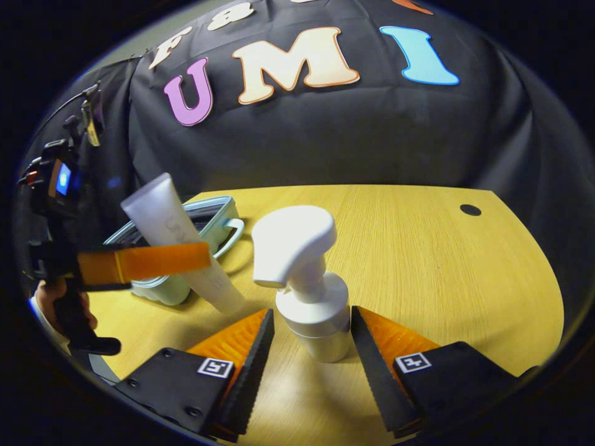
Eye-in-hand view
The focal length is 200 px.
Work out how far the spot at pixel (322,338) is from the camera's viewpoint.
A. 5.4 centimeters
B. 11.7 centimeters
B.

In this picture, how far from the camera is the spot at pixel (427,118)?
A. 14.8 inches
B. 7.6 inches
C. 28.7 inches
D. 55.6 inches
A.

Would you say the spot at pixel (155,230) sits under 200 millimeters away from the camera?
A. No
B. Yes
B.

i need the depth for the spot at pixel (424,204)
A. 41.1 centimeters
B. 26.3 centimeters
A.

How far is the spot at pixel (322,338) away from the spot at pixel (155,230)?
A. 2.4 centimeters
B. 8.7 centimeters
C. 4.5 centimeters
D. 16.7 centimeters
D.

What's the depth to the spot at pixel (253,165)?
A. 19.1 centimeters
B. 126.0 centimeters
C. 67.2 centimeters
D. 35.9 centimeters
C.

